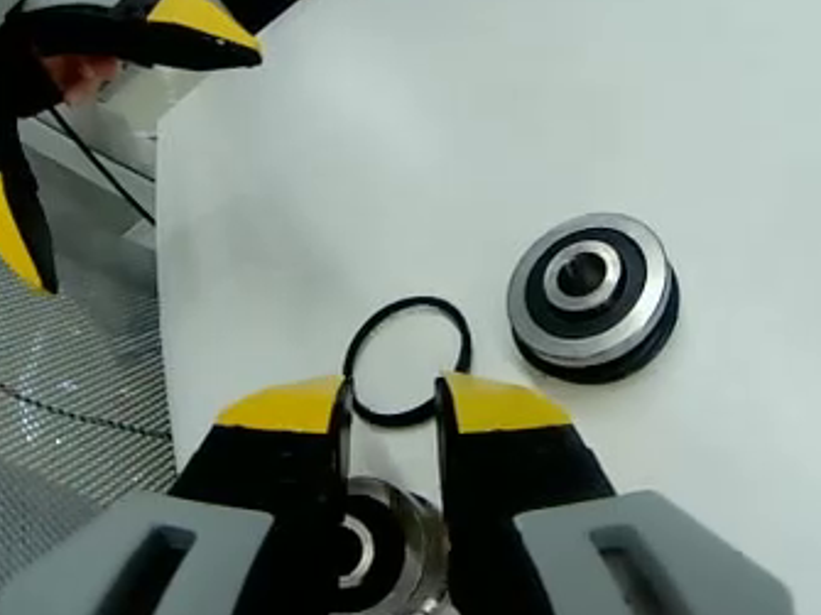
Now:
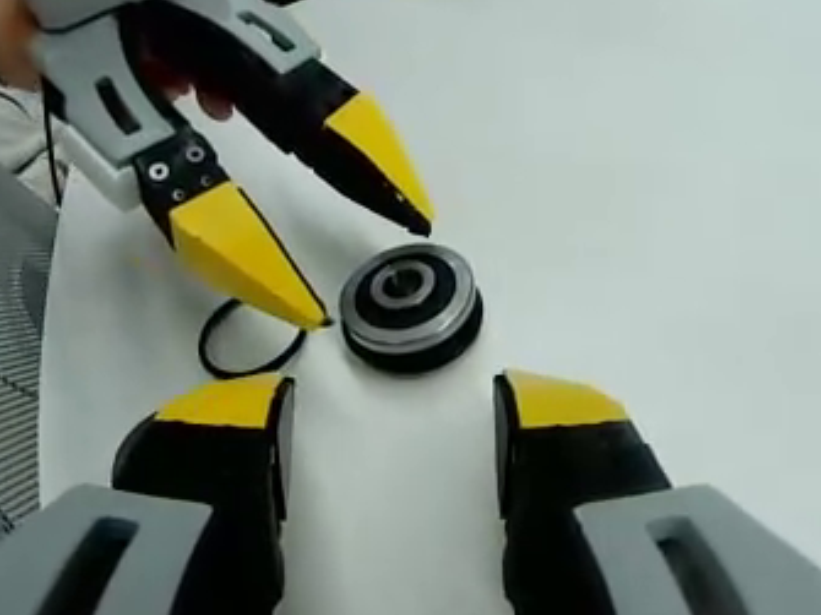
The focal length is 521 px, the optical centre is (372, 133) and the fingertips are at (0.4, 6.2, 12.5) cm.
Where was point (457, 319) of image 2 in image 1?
[656, 309]
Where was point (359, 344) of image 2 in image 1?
[540, 359]
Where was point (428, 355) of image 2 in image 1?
[627, 360]
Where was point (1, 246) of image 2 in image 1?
[107, 303]
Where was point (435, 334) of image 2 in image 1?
[633, 335]
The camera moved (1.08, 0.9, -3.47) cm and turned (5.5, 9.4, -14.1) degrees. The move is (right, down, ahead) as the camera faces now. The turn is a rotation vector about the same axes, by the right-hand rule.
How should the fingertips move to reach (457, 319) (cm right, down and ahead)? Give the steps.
In image 1: (656, 309)
Lens distortion: too large to triangulate
Depth: about 13.8 cm
Right of the camera: about 2.4 cm
Down from the camera: about 5.2 cm
From the fingertips = (right, down, depth) - fingertips = (2.4, 5.2, 13.8) - (0.4, 6.2, 12.5) = (2.0, -1.0, 1.3) cm
Between the fingers? maybe
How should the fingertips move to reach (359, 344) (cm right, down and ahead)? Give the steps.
In image 1: (540, 359)
Lens distortion: too large to triangulate
Depth: about 14.2 cm
Right of the camera: about -0.4 cm
Down from the camera: about 6.1 cm
From the fingertips = (right, down, depth) - fingertips = (-0.4, 6.1, 14.2) - (0.4, 6.2, 12.5) = (-0.8, -0.1, 1.7) cm
Between the fingers? no
